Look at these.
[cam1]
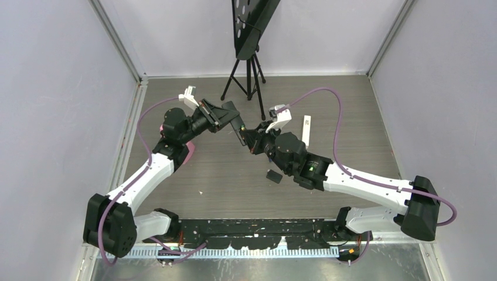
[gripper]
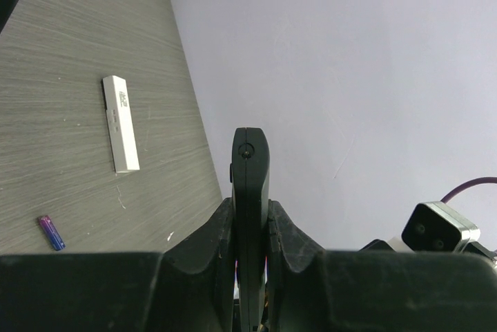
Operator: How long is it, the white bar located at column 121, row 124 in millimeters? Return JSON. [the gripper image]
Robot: {"answer_mm": 153}
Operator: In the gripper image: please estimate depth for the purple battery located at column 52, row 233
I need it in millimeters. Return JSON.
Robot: {"answer_mm": 339}
